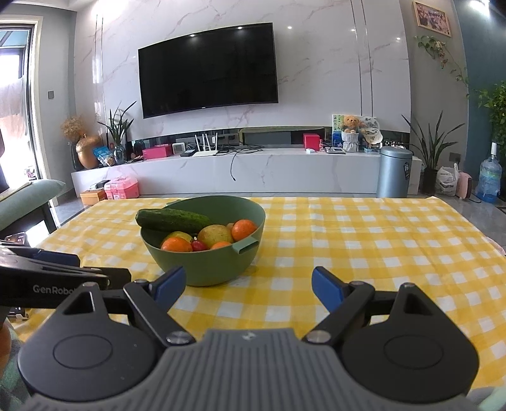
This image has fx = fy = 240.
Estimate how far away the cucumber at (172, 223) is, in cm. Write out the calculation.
Actual span ≈ 3.7 cm
Edges: (171, 232), (175, 209)
Apparent span = √((175 - 171)² + (232 - 209)²) = 23 px
Distance from the camera = focal length · actual span / apparent span = 240 · 3.7 / 23 = 38.6 cm
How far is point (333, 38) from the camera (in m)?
1.45
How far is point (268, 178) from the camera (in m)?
1.79
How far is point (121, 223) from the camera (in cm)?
55.1
